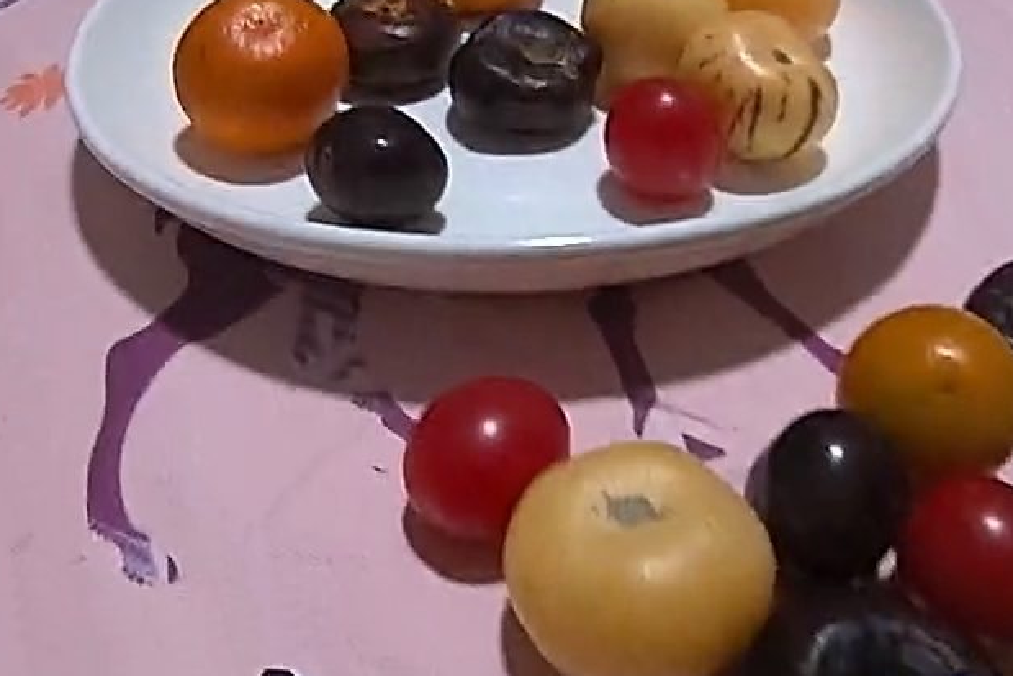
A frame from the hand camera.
Tell me whether the white plate located at column 801, row 207 needs to go down or up in the image to reach the big pale yellow fruit located at column 637, row 570.
Answer:
down
in the image, relative to the big pale yellow fruit located at column 637, row 570, is the white plate located at column 801, row 207 left or right?
Answer:
right
Quick check: is the big pale yellow fruit located at column 637, row 570 narrow enough for fingers that open to 3 centimeters? (Y/N)
Answer:
N
